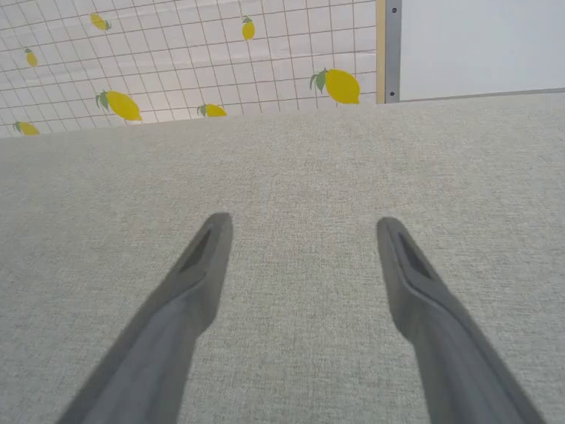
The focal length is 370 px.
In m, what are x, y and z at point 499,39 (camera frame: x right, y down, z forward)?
(0.553, -0.438, 0.886)

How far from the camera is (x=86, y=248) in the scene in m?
0.253

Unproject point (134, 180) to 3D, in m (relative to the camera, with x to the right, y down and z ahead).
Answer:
(-0.126, -0.027, 0.315)

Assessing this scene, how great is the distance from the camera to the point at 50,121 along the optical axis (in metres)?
1.044

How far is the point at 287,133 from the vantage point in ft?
1.147

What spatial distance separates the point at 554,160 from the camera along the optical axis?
0.257 metres

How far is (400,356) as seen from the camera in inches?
6.43

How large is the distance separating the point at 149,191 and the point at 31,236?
8.9 centimetres

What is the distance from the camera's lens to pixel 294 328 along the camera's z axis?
18.2 centimetres

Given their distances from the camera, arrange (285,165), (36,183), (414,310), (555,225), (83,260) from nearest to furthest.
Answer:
(414,310) < (555,225) < (83,260) < (285,165) < (36,183)

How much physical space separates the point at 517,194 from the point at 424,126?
0.378 ft

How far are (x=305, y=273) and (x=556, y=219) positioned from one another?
0.496 feet

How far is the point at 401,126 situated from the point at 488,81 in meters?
0.821

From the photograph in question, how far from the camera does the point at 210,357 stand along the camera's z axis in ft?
0.587

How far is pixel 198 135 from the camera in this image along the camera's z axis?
14.77 inches

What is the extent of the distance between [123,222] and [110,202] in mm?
35

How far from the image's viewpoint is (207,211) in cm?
26.2

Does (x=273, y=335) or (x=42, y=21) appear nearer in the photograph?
(x=273, y=335)

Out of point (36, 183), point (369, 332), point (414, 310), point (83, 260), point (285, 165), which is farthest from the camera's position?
point (36, 183)

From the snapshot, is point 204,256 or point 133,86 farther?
point 133,86

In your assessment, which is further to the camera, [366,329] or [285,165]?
[285,165]

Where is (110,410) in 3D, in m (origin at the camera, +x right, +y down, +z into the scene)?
(-0.027, 0.031, 0.058)

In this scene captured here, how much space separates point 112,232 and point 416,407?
0.709 ft
